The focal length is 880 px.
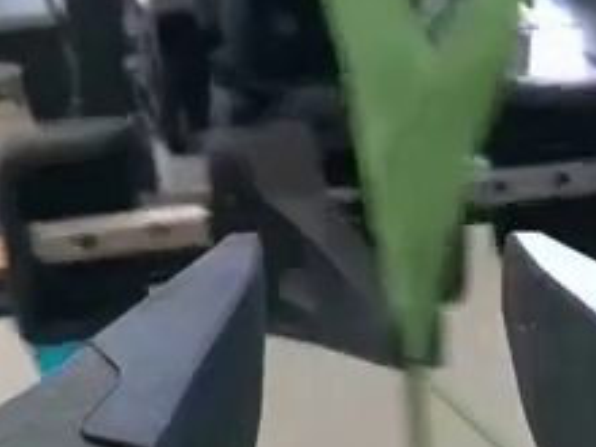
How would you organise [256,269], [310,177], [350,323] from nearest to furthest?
[256,269]
[350,323]
[310,177]

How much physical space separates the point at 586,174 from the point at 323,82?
0.283 feet

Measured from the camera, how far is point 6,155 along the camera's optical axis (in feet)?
0.771

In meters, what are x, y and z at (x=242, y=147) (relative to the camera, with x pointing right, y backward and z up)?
(-0.015, -0.238, 0.021)

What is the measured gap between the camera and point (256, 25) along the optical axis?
0.854 feet

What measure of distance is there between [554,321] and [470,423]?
557mm

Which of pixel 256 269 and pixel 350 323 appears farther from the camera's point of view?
pixel 350 323

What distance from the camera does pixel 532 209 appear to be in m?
0.276

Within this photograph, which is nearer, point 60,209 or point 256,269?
point 256,269

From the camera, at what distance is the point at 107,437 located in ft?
0.203

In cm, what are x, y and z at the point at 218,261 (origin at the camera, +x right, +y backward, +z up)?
(-0.9, -9.6, -0.4)

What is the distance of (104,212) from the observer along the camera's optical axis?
251 millimetres

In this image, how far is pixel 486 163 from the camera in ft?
0.885

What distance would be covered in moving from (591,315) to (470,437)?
21.92 inches

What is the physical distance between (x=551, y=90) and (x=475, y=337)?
47.2 centimetres

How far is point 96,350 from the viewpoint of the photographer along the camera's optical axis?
7.4cm

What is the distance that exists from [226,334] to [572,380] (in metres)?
0.034

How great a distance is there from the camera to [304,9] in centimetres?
25.6

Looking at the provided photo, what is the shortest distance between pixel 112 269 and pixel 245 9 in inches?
3.37

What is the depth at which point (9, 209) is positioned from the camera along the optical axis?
9.32 inches

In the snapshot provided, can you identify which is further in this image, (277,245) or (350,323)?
(277,245)

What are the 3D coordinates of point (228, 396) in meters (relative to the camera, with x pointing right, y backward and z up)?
(-0.006, -0.082, -0.016)

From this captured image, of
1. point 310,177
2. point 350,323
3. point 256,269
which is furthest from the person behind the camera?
point 310,177
